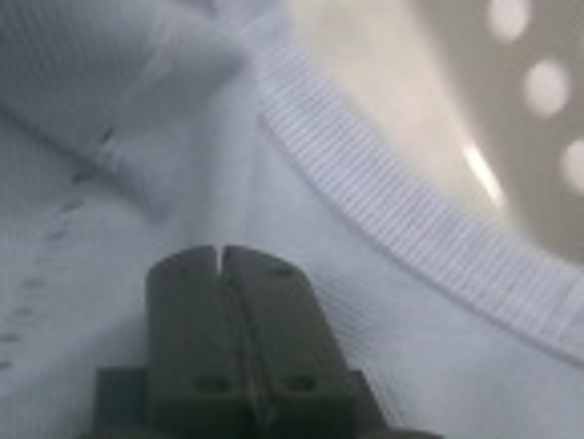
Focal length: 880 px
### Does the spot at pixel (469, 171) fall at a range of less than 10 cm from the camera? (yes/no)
No

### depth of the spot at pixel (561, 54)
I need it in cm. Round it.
About 16 cm

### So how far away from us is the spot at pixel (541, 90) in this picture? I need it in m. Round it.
About 0.16 m

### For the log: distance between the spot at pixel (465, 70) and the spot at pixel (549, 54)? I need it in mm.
About 20 mm

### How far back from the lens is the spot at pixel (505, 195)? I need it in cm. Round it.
About 17 cm

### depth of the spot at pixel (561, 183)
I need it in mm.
About 163 mm

